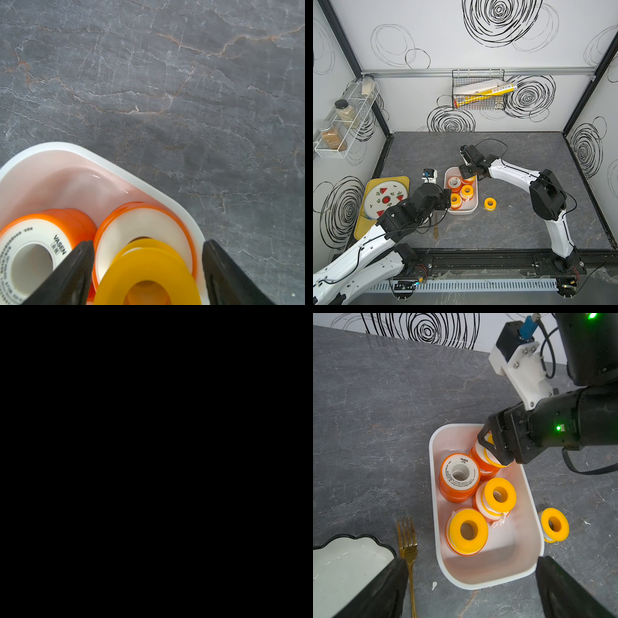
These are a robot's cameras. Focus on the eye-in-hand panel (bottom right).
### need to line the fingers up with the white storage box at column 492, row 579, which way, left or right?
That's right.

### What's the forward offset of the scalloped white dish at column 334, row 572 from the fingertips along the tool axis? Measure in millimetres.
85 mm in the pointing direction.

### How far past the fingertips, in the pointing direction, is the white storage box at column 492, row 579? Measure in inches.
3 in along the approach axis.

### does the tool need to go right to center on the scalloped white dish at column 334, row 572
no

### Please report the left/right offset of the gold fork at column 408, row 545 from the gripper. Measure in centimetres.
10 cm to the left or so.

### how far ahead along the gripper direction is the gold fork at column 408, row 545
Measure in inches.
Roughly 5 in.

